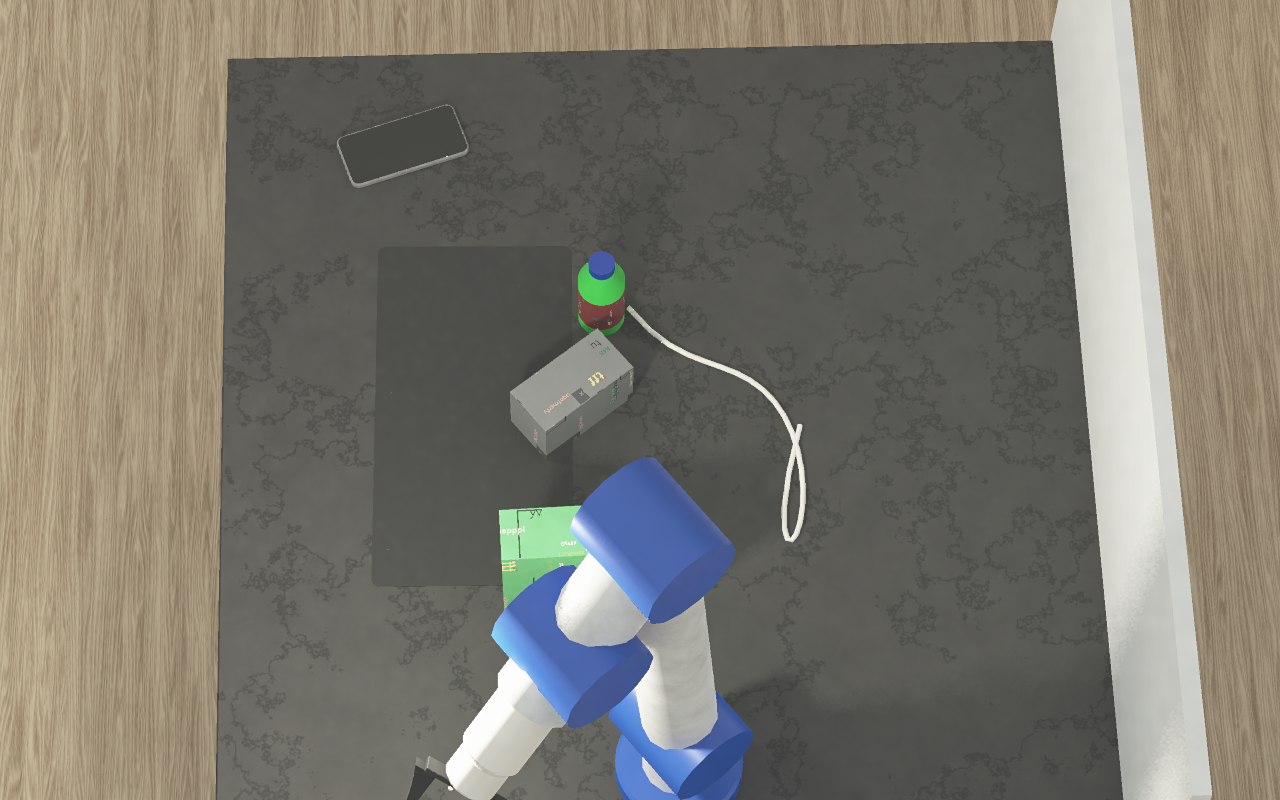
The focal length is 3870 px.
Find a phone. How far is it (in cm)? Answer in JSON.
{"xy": [402, 146], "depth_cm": 455.0}
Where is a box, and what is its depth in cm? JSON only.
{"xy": [571, 393], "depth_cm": 433.4}
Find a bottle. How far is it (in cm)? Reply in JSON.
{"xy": [601, 294], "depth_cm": 436.9}
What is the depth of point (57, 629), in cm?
501.6
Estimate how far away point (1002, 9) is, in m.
5.45
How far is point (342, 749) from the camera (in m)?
4.22
